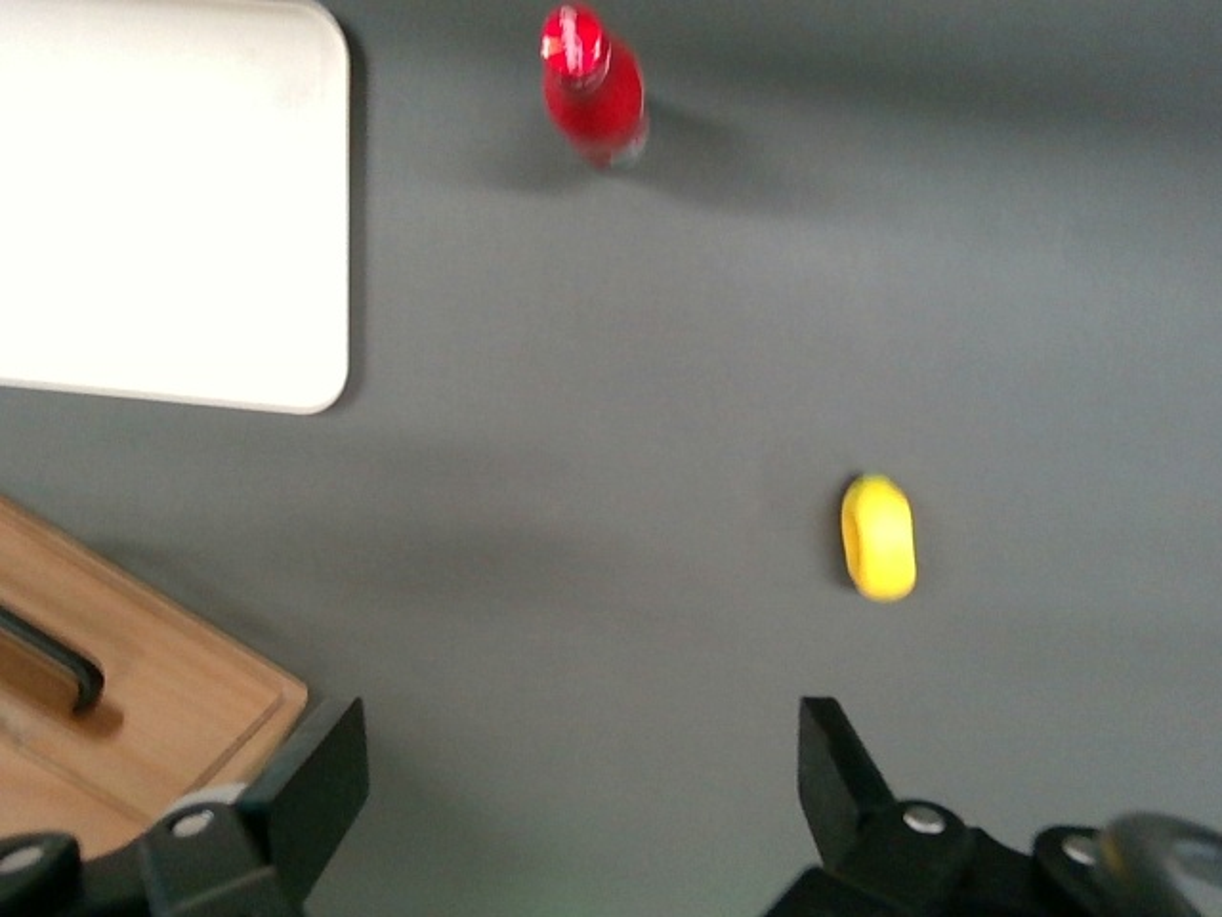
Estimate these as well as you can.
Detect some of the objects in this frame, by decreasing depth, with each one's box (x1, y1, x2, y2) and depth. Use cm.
1. wooden drawer box: [0, 499, 306, 856]; 49.7 cm
2. white tray: [0, 0, 349, 413]; 49.6 cm
3. yellow block: [842, 476, 916, 602]; 48.3 cm
4. red bottle: [540, 4, 647, 168]; 33.5 cm

